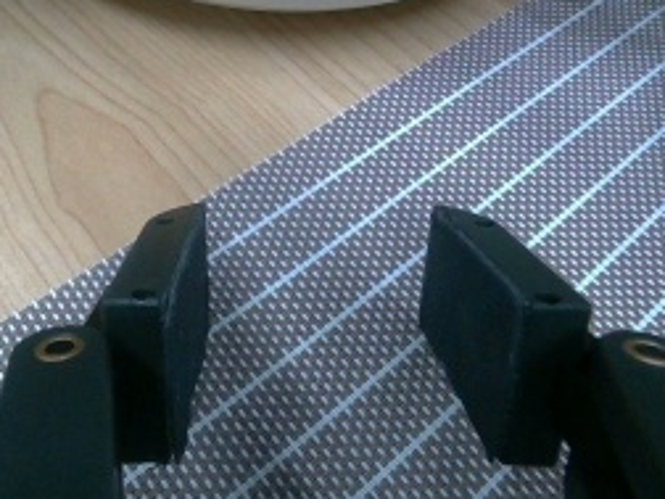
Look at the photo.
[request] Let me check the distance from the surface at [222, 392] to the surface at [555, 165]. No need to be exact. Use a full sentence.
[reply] Taking depth into account, the surface at [222, 392] and the surface at [555, 165] are 9 centimeters apart.
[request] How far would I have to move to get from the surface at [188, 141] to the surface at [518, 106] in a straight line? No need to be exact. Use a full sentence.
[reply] The direct distance between the surface at [188, 141] and the surface at [518, 106] works out to 8 centimeters.
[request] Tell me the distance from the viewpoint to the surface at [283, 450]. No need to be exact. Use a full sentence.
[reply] Seen from the camera, the surface at [283, 450] lies at a depth of 10 centimeters.
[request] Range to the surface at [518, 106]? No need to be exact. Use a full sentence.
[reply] The surface at [518, 106] sits 15 centimeters from the camera.
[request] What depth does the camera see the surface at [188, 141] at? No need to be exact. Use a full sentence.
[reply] The surface at [188, 141] appears at a camera distance of 13 centimeters.
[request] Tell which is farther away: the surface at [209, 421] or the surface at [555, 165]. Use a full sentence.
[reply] Depth comparison of the surface at [209, 421] and the surface at [555, 165]: the farther is the surface at [555, 165].
